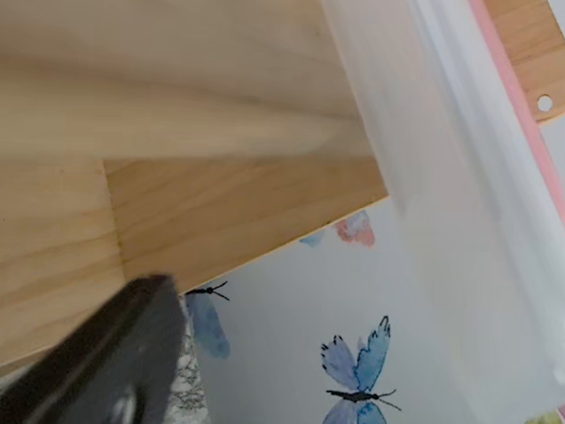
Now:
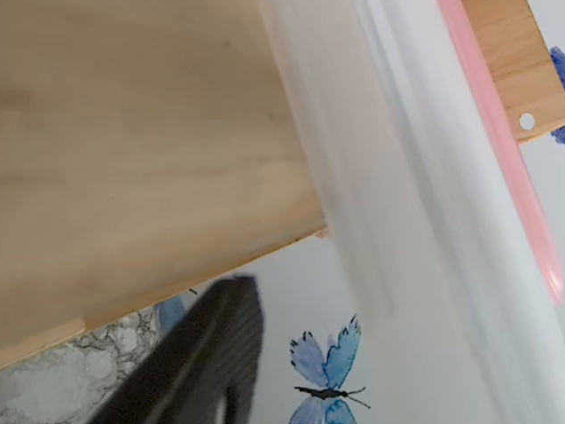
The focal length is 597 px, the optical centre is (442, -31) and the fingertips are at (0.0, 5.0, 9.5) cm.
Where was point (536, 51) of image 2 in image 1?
[551, 38]
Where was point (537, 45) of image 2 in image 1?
[552, 34]
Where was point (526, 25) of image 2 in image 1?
[541, 12]
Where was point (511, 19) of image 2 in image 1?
[526, 7]
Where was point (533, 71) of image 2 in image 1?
[549, 55]
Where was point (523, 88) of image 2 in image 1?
[540, 71]
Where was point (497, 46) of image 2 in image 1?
[514, 32]
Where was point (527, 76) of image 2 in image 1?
[543, 60]
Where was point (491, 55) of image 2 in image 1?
[507, 35]
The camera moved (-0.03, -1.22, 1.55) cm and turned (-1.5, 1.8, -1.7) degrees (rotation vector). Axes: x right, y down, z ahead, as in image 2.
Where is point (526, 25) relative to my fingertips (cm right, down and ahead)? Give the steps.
In image 1: (541, 12)
Lens distortion: small
With the camera's turn undone = (541, 12) rotated by (1.5, -1.8, 1.7) degrees = (521, -1)
Disparity in y = -1 − 25 = -26 px
Pixels from centre = -1 − (-31) = 30 px
Depth = (focal length × move down − pixels from centre × move ahead) ÷ disparity = (597 × (-1.22) − 30 × 1.55) ÷ (-26) = (-728.34 − 46.5) ÷ (-26) = -774.84 ÷ (-26) = 29.8 cm
Right of the camera ≈ 4.2 cm
Down from the camera ≈ 2.6 cm
From the fingertips = (right, down, depth) − fingertips = (4.2, 2.6, 29.8) − (0.0, 5.0, 9.5) = (4.2, -2.4, 20.3) cm
Would closing now pinch that exact spot? no
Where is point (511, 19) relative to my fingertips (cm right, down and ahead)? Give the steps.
In image 1: (526, 7)
Lens distortion: small
With the camera's turn undone = (526, 7) rotated by (1.5, -1.8, 1.7) degrees = (506, -7)
Disparity in y = -7 − 19 = -26 px
Pixels from centre = -7 − (-31) = 24 px
Depth = (focal length × move down − pixels from centre × move ahead) ÷ disparity = (597 × (-1.22) − 24 × 1.55) ÷ (-26) = (-728.34 − 37.2) ÷ (-26) = -765.54 ÷ (-26) = 29.4 cm
Right of the camera ≈ 3.4 cm
Down from the camera ≈ 2.3 cm
From the fingertips = (right, down, depth) − fingertips = (3.4, 2.3, 29.4) − (0.0, 5.0, 9.5) = (3.4, -2.7, 19.9) cm
Would closing now pinch that exact spot? no
